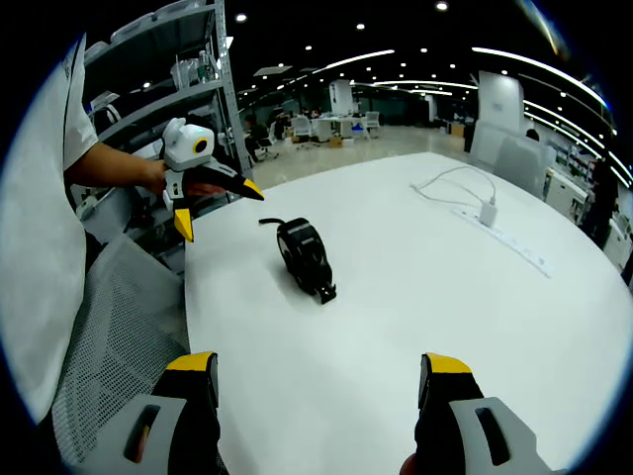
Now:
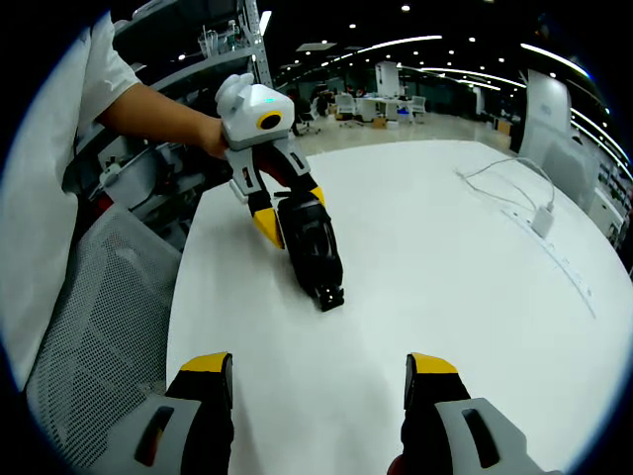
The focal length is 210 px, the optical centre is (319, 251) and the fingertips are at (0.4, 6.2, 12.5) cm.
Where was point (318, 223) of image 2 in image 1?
[313, 239]
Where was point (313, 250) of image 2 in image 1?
[312, 259]
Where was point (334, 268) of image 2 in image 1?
[327, 270]
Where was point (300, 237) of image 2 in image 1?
[301, 250]
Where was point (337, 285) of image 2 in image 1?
[329, 283]
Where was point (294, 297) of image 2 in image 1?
[296, 297]
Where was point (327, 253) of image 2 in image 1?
[321, 261]
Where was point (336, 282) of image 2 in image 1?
[328, 281]
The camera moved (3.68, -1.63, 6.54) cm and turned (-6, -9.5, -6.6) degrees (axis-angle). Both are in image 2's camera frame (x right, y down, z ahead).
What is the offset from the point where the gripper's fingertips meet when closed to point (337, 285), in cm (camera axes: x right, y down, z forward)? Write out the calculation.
Match in image 1: (329, 283)
Lens distortion: small
Corrected for the turn = (329, 283) rotated by (6, 9.5, 6.6) degrees = (362, 264)
Shift in x = 362 − 337 = 25 px
Pixels from centre = 362 − 319 = 43 px
Depth = (focal length × move right − pixels from centre × move ahead) / shift = (210 × 3.68 − 43 × 6.54) / 25 = (772.8 − 281.22) / 25 = 491.58 / 25 = 19.7 cm
Right of the camera = (x − centre x) × depth / focal length = (337 − 319) × 19.7 / 210 = 1.7 cm
Down from the camera = (y − centre y) × depth / focal length = (285 − 251) × 19.7 / 210 = 3.2 cm
From the fingertips = (right, down, depth) − fingertips = (1.7, 3.2, 19.7) − (0.4, 6.2, 12.5) = (1.3, -3.0, 7.2) cm
Between the fingers? no
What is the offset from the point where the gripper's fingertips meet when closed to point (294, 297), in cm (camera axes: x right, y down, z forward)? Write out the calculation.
Match in image 1: (296, 297)
Lens distortion: small
Corrected for the turn = (296, 297) rotated by (6, 9.5, 6.6) degrees = (327, 273)
Shift in x = 327 − 294 = 33 px
Pixels from centre = 327 − 319 = 8 px
Depth = (focal length × move right − pixels from centre × move ahead) / shift = (210 × 3.68 − 8 × 6.54) / 33 = (772.8 − 52.32) / 33 = 720.48 / 33 = 21.8 cm
Right of the camera = (x − centre x) × depth / focal length = (294 − 319) × 21.8 / 210 = -2.6 cm
Down from the camera = (y − centre y) × depth / focal length = (297 − 251) × 21.8 / 210 = 4.8 cm
From the fingertips = (right, down, depth) − fingertips = (-2.6, 4.8, 21.8) − (0.4, 6.2, 12.5) = (-3.0, -1.4, 9.3) cm
Between the fingers? no
